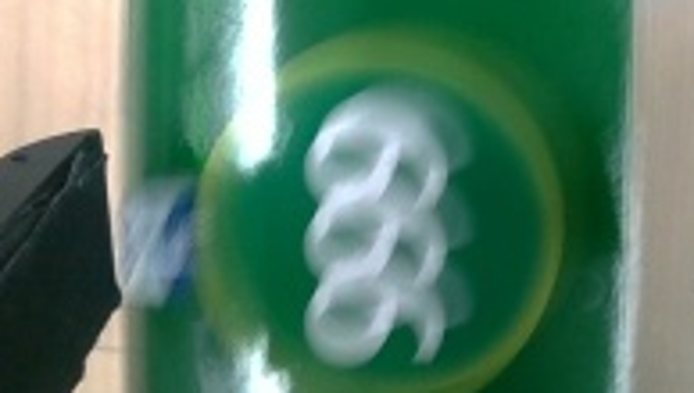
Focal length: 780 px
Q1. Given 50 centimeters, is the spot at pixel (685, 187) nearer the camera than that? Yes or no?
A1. Yes.

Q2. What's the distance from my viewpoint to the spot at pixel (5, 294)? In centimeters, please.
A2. 7.0 centimeters.

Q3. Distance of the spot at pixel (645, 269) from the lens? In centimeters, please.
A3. 19.8 centimeters.

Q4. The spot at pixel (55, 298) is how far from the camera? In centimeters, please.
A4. 7.8 centimeters.

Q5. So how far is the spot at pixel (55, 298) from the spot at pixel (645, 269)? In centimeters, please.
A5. 15.9 centimeters.

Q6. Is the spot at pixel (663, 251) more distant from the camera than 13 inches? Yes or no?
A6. No.

